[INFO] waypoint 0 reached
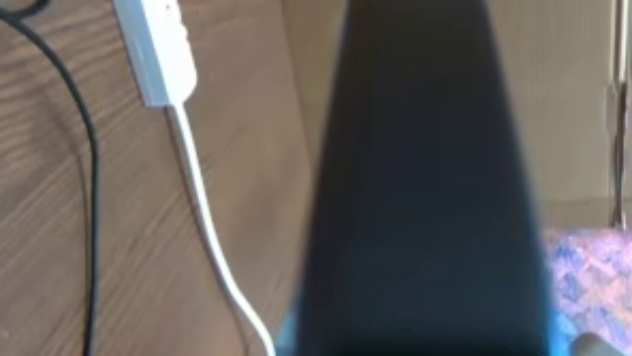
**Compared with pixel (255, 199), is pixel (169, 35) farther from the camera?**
no

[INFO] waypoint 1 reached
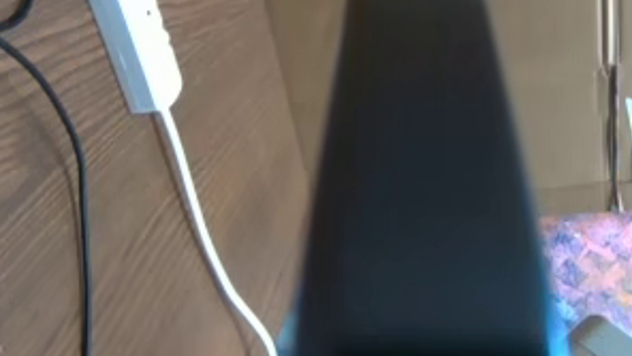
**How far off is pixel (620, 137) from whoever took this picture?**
88.8 cm

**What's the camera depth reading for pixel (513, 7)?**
85.0 cm

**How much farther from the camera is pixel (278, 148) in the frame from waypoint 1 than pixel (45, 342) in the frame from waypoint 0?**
46.9 cm

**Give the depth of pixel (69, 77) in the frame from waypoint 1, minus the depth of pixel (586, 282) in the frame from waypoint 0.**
-48.1 cm

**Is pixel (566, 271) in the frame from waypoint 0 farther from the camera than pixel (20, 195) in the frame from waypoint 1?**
yes

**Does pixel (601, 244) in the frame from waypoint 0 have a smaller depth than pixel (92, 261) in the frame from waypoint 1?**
no

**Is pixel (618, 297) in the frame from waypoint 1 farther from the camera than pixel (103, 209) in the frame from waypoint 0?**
yes

